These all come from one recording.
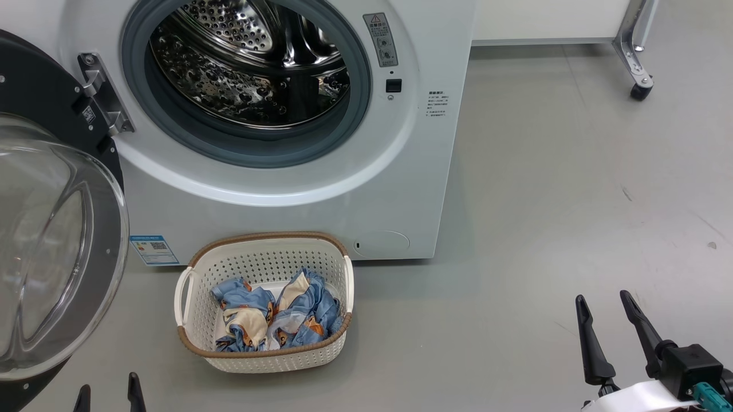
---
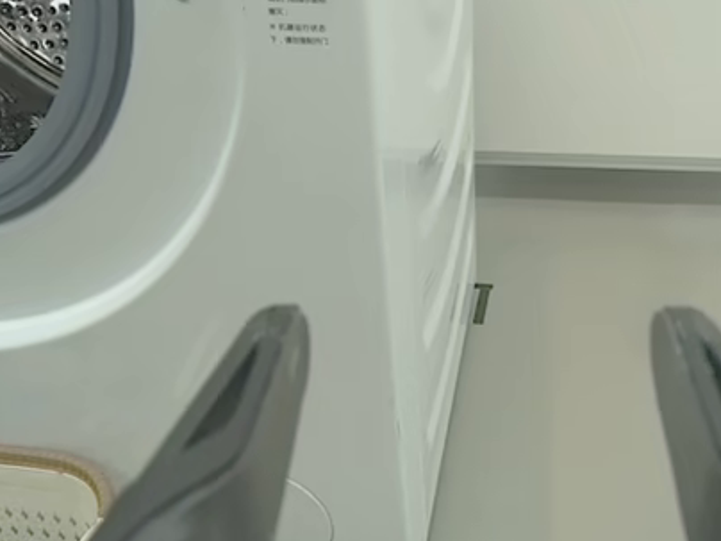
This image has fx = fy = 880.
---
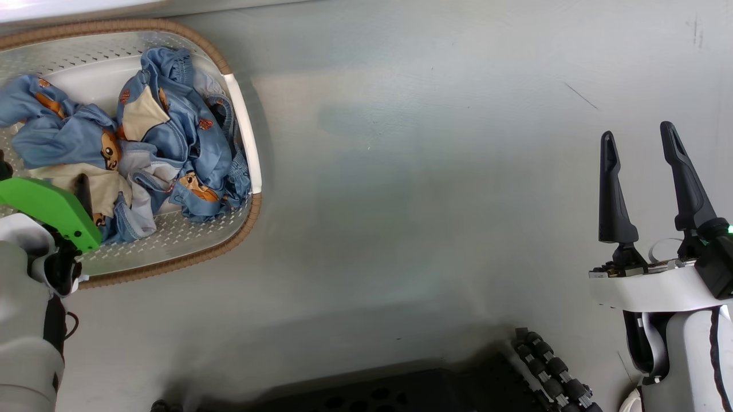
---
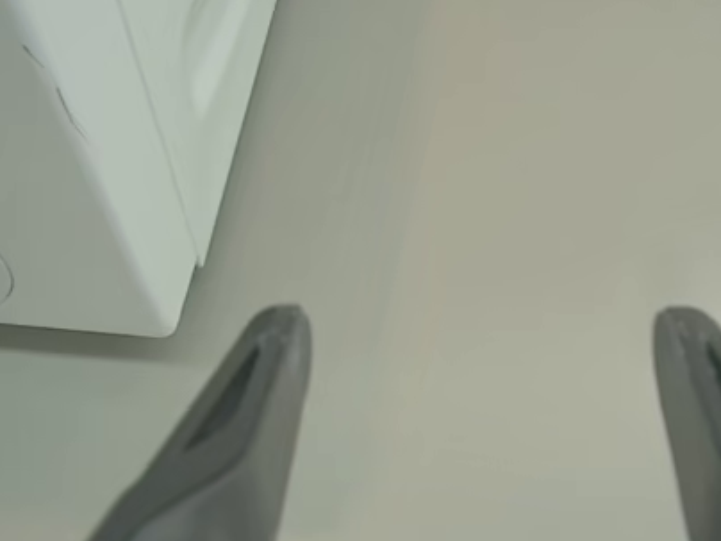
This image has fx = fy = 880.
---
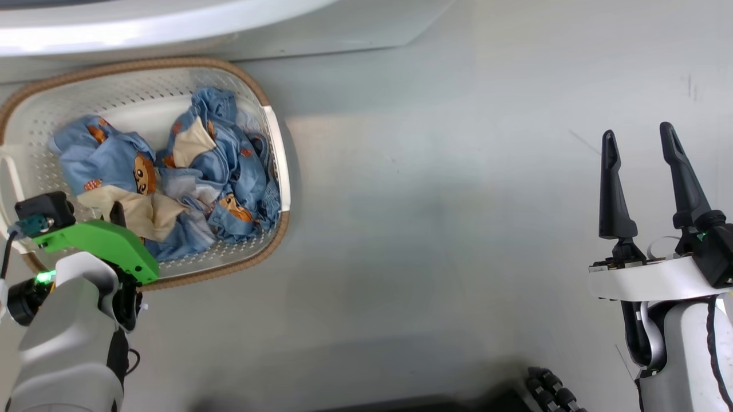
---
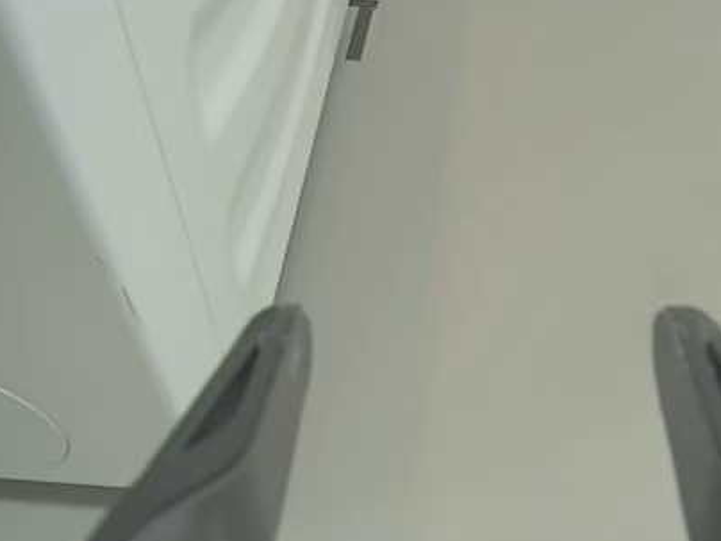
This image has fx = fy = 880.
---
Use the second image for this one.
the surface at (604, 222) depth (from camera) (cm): 112.5
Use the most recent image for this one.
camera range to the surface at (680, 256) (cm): 53.5
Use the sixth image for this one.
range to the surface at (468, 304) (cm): 51.7
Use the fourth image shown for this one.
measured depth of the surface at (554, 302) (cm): 44.3
